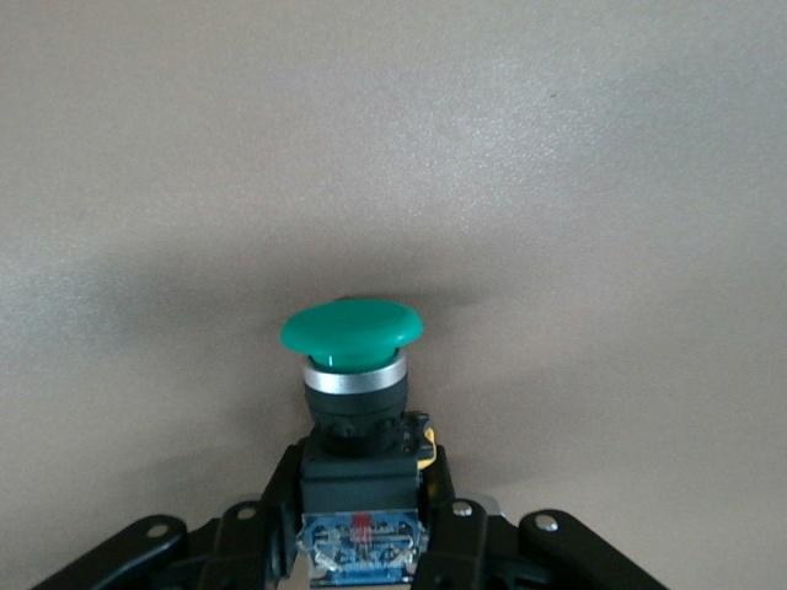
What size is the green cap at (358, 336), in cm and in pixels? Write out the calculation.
True size ≈ 3.8 cm
Edges: (280, 336), (418, 336)
Size in the image = 418 - 280 = 138 px
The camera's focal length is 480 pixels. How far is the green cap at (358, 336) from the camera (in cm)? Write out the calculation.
Distance from the camera = focal length × true size / size in the image = 480 × 3.8 / 138 = 13.2 cm
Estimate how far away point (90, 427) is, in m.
0.153
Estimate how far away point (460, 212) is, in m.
0.143
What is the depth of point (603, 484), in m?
0.159
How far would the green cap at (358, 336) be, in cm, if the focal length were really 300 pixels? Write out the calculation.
Distance from the camera = focal length × true size / size in the image = 300 × 3.8 / 138 = 8.3 cm
